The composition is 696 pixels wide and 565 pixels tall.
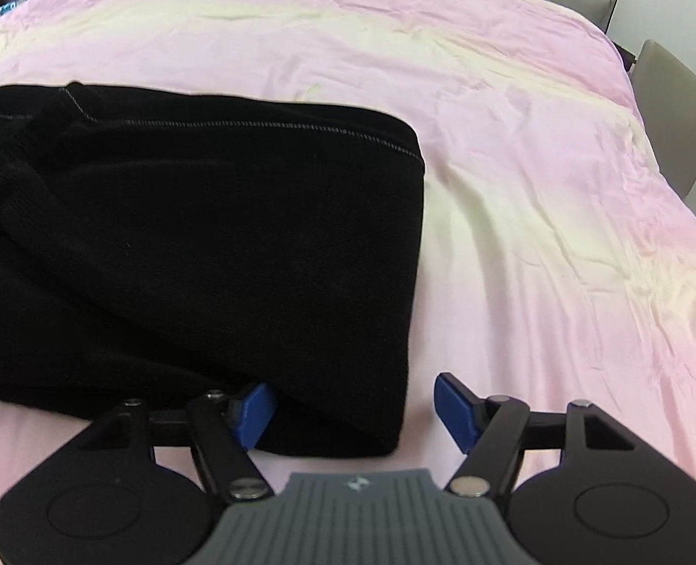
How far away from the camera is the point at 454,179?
0.867 feet

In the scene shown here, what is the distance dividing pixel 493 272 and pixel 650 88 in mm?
1064

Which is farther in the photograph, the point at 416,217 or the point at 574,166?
the point at 574,166

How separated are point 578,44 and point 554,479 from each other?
971mm

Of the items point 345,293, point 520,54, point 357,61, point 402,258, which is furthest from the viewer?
point 520,54

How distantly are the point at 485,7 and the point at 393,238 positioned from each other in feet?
2.597

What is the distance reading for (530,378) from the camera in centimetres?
17.1

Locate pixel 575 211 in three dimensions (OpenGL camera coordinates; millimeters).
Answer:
(195, 62, -278)

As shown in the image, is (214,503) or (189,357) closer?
(214,503)

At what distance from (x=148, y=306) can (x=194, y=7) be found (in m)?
0.621

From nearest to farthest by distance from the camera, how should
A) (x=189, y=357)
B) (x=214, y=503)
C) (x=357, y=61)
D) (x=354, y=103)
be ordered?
1. (x=214, y=503)
2. (x=189, y=357)
3. (x=354, y=103)
4. (x=357, y=61)

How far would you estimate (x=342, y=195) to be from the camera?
211 mm

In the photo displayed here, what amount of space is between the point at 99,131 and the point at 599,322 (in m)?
0.366

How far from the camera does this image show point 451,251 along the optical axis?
8.46 inches

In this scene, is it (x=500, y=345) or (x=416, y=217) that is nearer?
(x=500, y=345)

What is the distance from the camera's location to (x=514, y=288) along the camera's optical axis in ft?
0.678

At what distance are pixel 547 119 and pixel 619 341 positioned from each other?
0.322 m

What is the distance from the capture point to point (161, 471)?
57 mm

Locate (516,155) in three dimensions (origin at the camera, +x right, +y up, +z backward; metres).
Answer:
(0.156, 0.120, -0.313)

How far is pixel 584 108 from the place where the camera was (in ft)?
1.556

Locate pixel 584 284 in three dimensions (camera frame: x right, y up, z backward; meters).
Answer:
(0.162, -0.001, -0.222)

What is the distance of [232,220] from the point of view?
6.62 inches

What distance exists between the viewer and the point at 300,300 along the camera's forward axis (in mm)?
149
